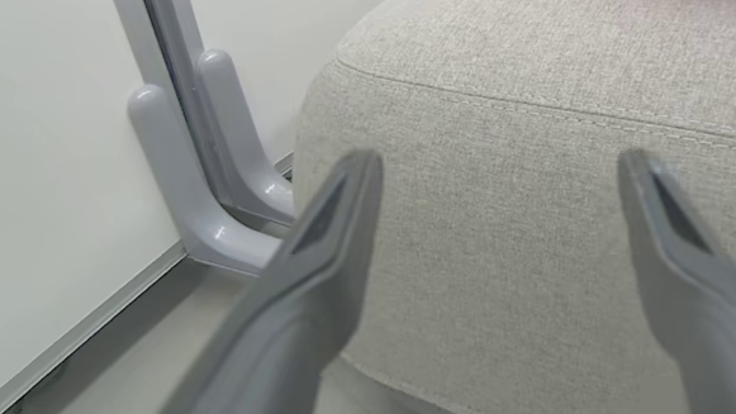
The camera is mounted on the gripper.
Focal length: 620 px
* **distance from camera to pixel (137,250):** 25 inches
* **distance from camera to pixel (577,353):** 12 inches
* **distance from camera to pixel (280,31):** 28 inches
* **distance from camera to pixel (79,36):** 21 inches
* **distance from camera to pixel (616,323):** 11 inches
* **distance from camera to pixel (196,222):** 27 inches
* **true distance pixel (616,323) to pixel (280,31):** 21 inches
